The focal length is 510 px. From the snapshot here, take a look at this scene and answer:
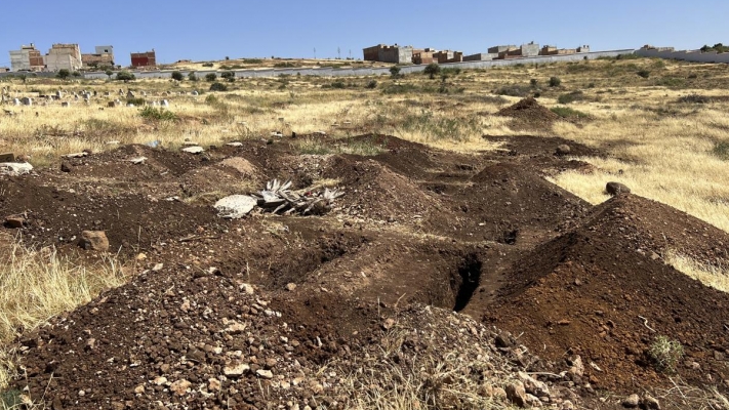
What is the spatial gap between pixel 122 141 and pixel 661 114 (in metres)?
19.9

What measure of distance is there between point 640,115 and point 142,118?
1859 cm

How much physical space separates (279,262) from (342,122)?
12.2 metres

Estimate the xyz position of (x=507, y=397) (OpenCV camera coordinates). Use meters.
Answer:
(0.83, 1.12, 2.95)

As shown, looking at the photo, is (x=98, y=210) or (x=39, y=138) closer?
(x=98, y=210)

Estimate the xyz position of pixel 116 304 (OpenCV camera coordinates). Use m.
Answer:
(-1.64, 0.66, 3.37)

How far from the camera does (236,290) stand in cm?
375

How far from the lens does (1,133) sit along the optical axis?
11313mm

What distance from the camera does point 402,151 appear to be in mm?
12107

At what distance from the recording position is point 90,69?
80.1 m

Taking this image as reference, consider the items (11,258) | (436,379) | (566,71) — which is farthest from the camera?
(566,71)

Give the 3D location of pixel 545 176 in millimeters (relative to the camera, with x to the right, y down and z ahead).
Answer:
(3979, -617, 11131)

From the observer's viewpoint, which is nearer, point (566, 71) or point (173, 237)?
point (173, 237)

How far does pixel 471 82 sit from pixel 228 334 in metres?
46.2

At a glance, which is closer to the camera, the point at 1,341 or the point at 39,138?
the point at 1,341

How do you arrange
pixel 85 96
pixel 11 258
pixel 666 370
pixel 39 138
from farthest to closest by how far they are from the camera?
pixel 85 96 > pixel 39 138 > pixel 11 258 > pixel 666 370

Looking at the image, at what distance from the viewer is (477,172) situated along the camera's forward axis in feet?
37.2

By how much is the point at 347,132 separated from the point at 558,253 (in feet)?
36.2

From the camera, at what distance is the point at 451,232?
718 cm

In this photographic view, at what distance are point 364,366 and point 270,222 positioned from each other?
3.79m

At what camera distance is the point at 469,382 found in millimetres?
2951

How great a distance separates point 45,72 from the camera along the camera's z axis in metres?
68.0

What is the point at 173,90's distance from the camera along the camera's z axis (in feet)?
106
